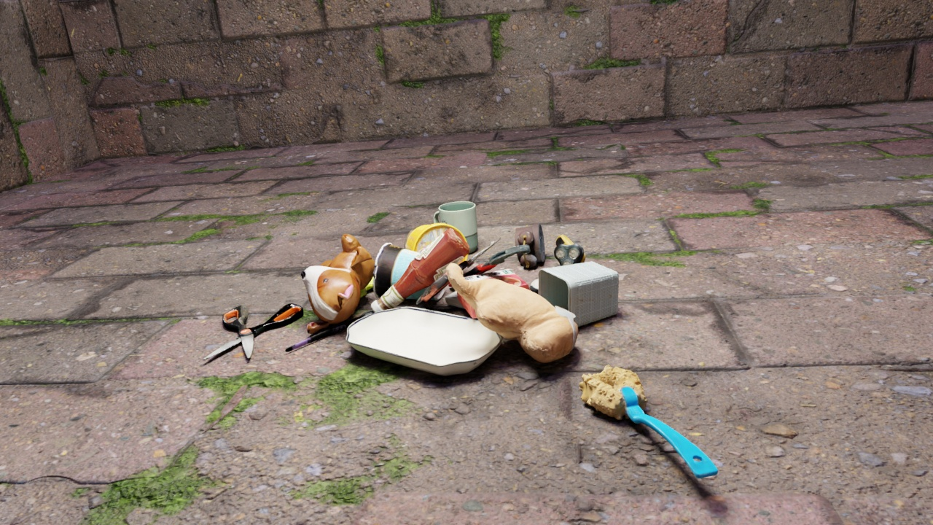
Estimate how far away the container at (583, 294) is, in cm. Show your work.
Edge pixels: (538, 293), (618, 293)
True size ≈ 13.5 cm
Size in the image = 618 − 538 = 80 px
Focal length ≈ 670 px
Distance from the camera = focal length × true size ÷ size in the image = 670 × 13.5 ÷ 80 = 113.1 cm
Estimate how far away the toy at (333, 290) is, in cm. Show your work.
Edge pixels: (307, 325), (374, 266)
True size ≈ 16.3 cm
Size in the image = √((374 − 307)² + (325 − 266)²) = 89 px
Distance from the camera = focal length × true size ÷ size in the image = 670 × 16.3 ÷ 89 = 122.7 cm
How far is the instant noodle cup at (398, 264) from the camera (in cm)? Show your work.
Edge pixels: (407, 249), (407, 299)
True size ≈ 9.6 cm
Size in the image = 299 − 249 = 50 px
Distance from the camera = focal length × true size ÷ size in the image = 670 × 9.6 ÷ 50 = 128.6 cm
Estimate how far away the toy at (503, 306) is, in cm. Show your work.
Edge pixels: (445, 271), (574, 345)
True size ≈ 23.0 cm
Size in the image = √((574 − 445)² + (345 − 271)²) = 149 px
Distance from the camera = focal length × true size ÷ size in the image = 670 × 23.0 ÷ 149 = 103.4 cm
